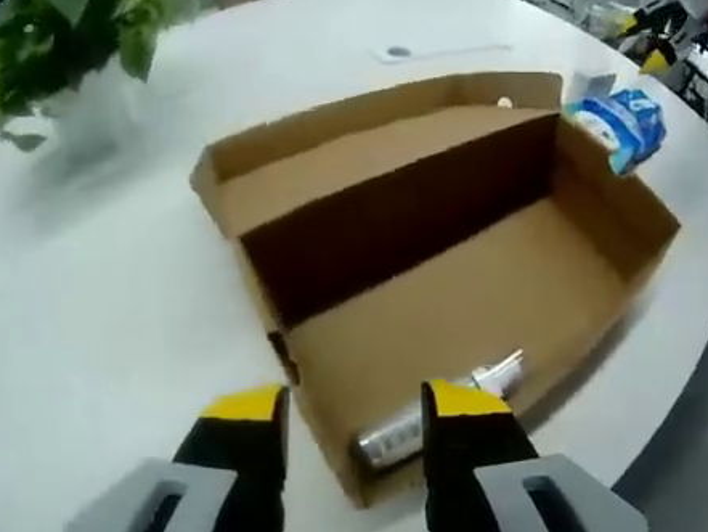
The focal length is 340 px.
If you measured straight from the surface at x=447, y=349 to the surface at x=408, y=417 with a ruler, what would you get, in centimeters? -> 6
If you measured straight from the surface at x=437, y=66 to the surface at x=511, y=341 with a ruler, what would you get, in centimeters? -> 43
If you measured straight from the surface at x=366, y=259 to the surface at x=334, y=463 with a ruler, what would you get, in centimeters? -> 16
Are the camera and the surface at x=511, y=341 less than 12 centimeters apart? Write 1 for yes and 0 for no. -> 0
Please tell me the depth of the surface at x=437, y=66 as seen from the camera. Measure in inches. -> 18
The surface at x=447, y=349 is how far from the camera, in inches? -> 9
